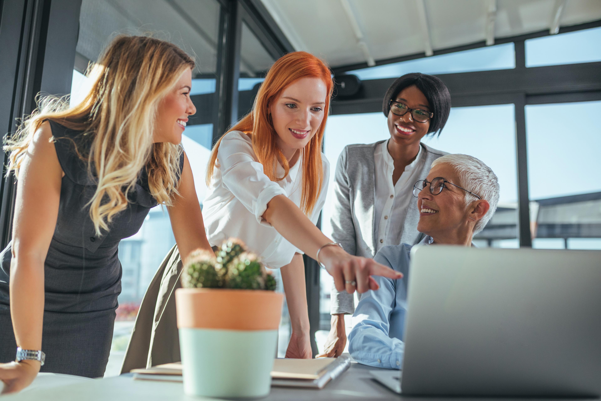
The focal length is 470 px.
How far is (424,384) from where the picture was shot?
597 mm

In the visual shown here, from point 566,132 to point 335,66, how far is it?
192 cm

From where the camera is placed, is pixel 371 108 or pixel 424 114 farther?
pixel 371 108

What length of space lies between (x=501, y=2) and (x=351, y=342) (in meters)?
3.14

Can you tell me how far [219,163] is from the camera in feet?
4.45

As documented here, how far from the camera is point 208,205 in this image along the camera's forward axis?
4.81ft

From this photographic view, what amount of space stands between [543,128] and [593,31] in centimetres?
85

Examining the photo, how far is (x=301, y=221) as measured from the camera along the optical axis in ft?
3.19

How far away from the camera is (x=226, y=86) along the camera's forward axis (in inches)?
114

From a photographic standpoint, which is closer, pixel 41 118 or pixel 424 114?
pixel 41 118

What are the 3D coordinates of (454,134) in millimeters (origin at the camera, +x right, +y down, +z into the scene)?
(1211, -515, 3686)

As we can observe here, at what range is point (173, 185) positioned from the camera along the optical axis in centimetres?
116

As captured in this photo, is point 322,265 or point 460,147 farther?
point 460,147

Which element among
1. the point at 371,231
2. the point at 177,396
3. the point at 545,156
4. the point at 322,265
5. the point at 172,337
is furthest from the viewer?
the point at 545,156

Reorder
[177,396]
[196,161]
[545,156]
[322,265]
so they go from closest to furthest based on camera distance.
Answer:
[177,396]
[322,265]
[196,161]
[545,156]

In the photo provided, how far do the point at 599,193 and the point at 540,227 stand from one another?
0.49 metres

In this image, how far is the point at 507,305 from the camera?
589mm

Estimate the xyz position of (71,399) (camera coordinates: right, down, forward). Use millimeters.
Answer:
(-259, 225, 530)

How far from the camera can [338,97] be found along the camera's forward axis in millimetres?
4012

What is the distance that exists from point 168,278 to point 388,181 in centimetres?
107

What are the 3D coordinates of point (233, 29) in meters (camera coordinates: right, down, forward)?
(-0.42, -1.07, 2.94)

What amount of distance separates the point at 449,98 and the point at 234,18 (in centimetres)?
158

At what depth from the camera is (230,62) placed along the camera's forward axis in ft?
9.49
